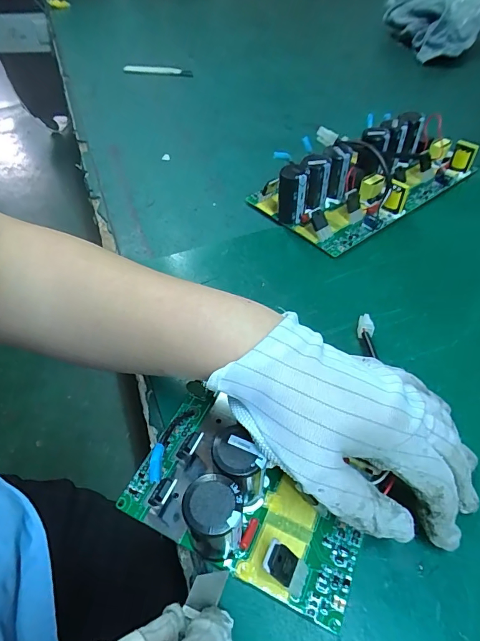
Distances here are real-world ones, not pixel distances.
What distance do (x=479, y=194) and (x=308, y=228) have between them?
0.718 feet

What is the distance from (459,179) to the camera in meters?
0.483

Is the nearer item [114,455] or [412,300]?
[412,300]

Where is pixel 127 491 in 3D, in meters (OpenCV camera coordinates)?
(-0.070, 0.106, 0.240)

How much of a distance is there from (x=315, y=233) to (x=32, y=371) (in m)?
1.068

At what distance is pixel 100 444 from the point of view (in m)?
1.026

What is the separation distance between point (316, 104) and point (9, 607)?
70.6 cm

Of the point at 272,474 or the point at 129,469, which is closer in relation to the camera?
the point at 272,474

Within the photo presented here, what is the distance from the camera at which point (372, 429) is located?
0.188m

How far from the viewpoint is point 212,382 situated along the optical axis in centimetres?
20.2

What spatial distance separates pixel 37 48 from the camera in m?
1.951

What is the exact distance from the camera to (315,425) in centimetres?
18.5

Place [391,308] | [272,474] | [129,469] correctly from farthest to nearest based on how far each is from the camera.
[129,469] > [391,308] > [272,474]

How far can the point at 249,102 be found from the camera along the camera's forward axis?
26.48 inches

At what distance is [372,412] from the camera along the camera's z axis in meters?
0.189

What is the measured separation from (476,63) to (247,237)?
0.633 metres

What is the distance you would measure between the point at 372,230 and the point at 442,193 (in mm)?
116

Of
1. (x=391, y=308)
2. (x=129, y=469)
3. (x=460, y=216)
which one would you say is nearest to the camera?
(x=391, y=308)

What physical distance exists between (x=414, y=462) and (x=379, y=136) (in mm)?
373

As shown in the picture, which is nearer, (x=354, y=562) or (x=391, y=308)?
(x=354, y=562)

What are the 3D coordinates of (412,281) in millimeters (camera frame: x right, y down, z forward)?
(158, -35, 374)

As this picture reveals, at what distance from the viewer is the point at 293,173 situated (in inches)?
15.64

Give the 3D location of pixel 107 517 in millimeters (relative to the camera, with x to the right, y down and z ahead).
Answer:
(-139, 207, 404)
